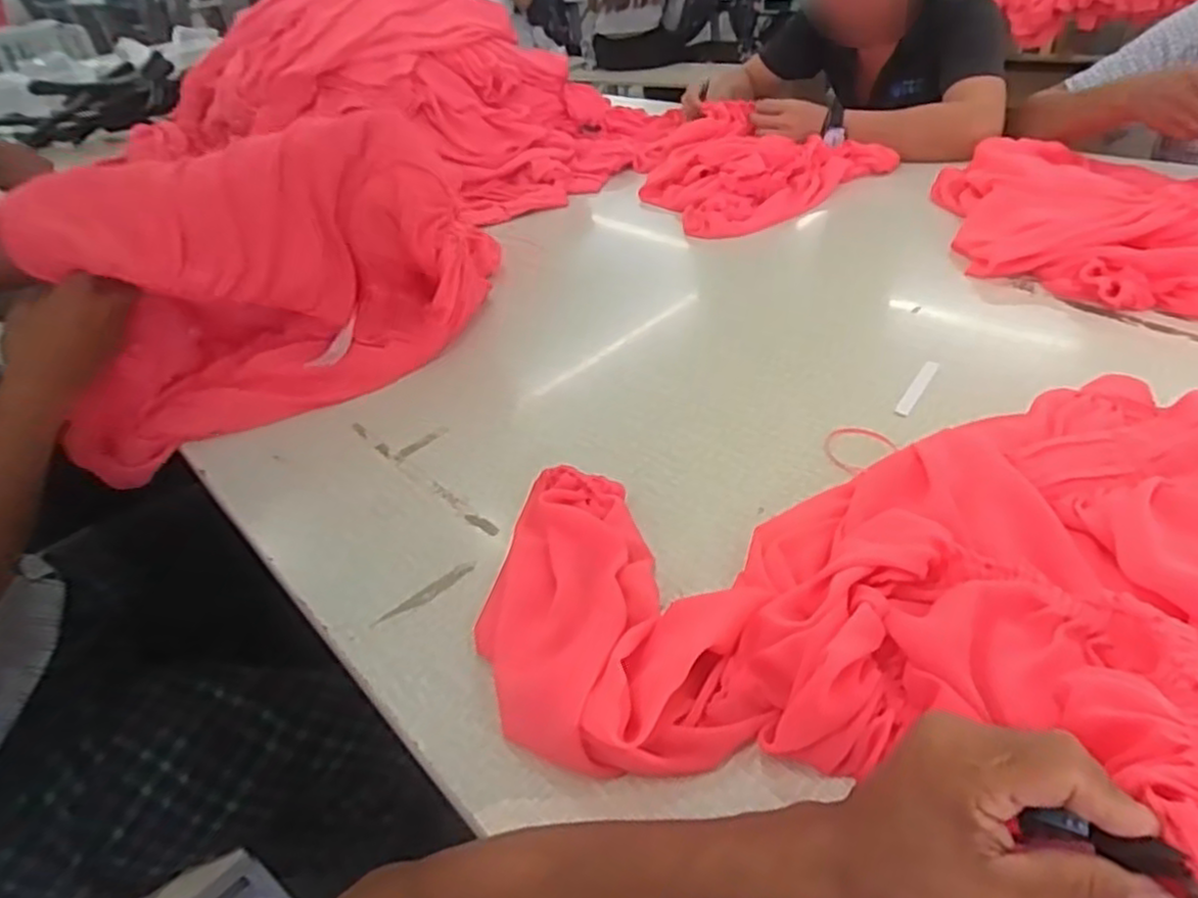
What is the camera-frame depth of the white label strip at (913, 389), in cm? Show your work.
Edge pixels: (934, 361), (898, 416)
True size across the view ≈ 6.2 cm
Size in pixels = √((934 − 898)² + (416 − 361)²) = 66 px
Focal length ≈ 730 px
Distance = focal length × true size / size in pixels = 730 × 6.2 / 66 = 68.6 cm
